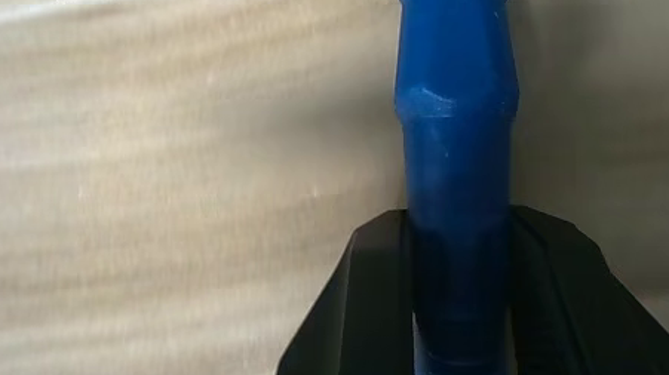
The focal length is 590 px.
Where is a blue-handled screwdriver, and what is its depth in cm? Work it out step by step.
Pixel: (454, 202)
Edges: (407, 202), (508, 202)
Span in the image = 508 - 407 = 101 px
True span ≈ 1.5 cm
Depth = focal length × true span / span in the image = 590 × 1.5 / 101 = 8.8 cm
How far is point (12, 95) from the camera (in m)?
0.116
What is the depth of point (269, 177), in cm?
10.9
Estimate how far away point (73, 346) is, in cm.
11.6
